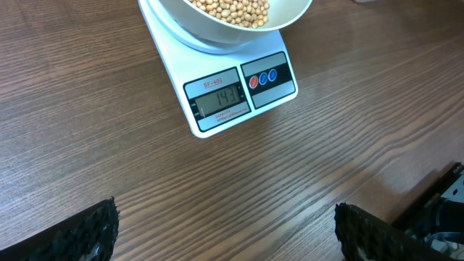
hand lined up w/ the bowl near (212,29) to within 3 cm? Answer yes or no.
no
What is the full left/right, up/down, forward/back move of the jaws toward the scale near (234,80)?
right: 0.3 cm, up: 0.6 cm, forward: 19.5 cm
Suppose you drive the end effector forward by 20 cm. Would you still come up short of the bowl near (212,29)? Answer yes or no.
no
